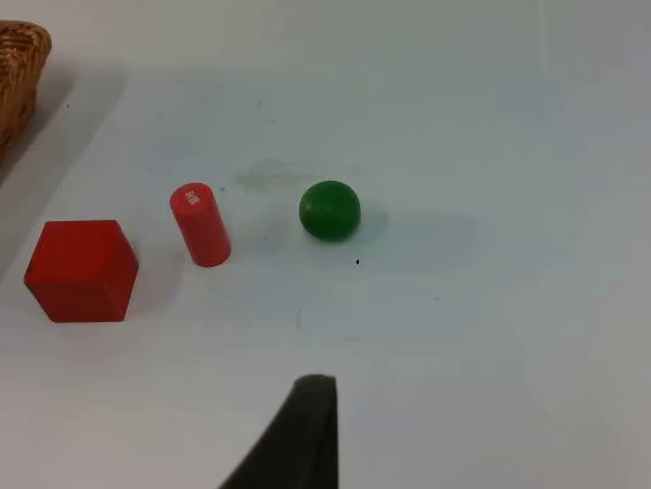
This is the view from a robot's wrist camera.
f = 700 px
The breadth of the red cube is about 7.1 cm.
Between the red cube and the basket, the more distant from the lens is the basket.
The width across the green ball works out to 4.4 cm.
